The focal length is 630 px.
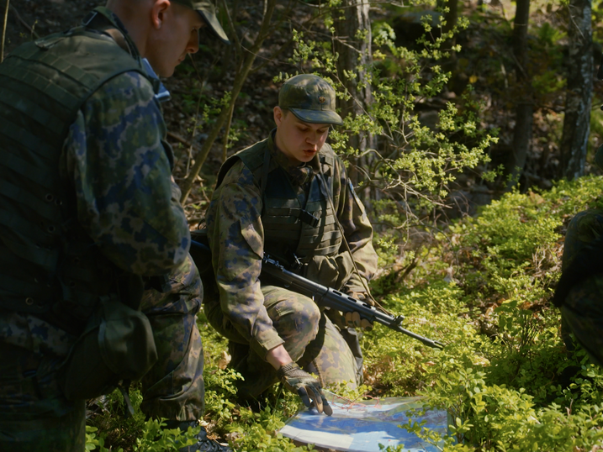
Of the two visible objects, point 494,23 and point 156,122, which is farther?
point 494,23

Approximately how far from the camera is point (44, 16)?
10685 millimetres

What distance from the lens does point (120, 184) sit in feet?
7.48

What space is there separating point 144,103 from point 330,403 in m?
2.11

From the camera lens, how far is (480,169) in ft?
34.8

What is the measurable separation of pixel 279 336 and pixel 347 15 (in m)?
4.01

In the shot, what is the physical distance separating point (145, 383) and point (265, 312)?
2.89ft

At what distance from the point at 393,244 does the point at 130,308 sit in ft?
13.6

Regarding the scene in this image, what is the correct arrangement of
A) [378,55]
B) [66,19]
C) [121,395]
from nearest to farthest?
[121,395]
[378,55]
[66,19]

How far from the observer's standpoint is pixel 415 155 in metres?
6.03

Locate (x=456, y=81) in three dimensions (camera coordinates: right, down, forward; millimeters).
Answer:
(2878, -2682, 11529)

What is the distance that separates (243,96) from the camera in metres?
11.0

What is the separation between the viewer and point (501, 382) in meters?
3.79

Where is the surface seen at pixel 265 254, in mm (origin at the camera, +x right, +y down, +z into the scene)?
(-248, 201, 4368)

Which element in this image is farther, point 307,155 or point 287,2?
point 287,2

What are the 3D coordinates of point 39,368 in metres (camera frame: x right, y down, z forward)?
(-1.01, 0.55, 2.49)

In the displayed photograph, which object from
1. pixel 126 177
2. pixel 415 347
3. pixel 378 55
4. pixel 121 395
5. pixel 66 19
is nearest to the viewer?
pixel 126 177

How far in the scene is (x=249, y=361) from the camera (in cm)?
416

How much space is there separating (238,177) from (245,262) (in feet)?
1.93

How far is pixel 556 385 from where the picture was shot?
372 cm

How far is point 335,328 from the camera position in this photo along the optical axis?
467cm

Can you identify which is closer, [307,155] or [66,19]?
[307,155]

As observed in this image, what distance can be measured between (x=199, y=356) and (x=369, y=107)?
3.92 metres
